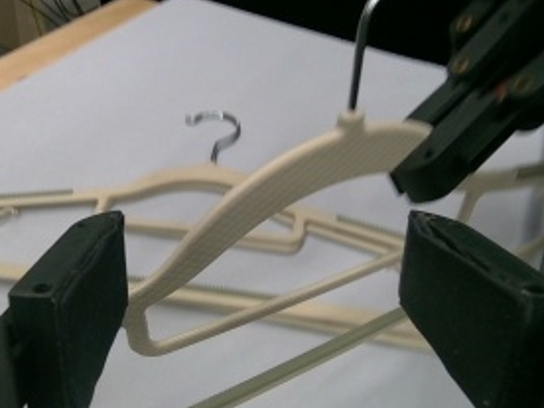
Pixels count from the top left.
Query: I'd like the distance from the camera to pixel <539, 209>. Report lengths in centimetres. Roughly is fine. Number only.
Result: 35
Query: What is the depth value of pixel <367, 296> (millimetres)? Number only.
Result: 288
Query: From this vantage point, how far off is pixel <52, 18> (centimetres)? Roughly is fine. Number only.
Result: 156
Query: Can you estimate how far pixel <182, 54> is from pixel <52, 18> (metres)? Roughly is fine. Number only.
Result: 1.41
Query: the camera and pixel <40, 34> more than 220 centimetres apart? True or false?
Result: False
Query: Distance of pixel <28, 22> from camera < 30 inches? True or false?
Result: False
